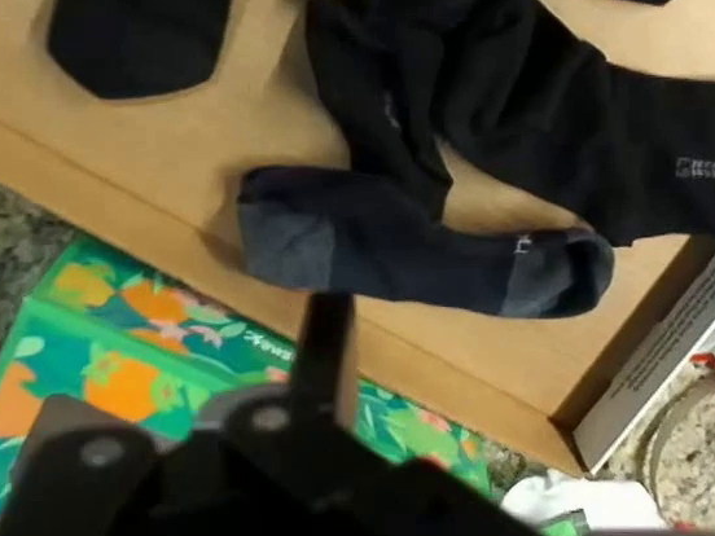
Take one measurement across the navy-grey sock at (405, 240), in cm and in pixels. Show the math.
Real size ~ 18.7 cm
Edge pixels: (239, 219), (612, 268)
Size in the image = sqrt((612 - 239)**2 + (268 - 219)**2) = 376 px
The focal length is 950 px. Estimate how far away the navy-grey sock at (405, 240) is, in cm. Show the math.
Distance = focal length * real size / size in the image = 950 * 18.7 / 376 = 47.2 cm
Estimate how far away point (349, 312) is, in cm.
14.6
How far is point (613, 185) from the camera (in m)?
0.476
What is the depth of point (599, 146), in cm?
46.8
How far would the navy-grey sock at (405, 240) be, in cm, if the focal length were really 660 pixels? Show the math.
Distance = focal length * real size / size in the image = 660 * 18.7 / 376 = 32.8 cm
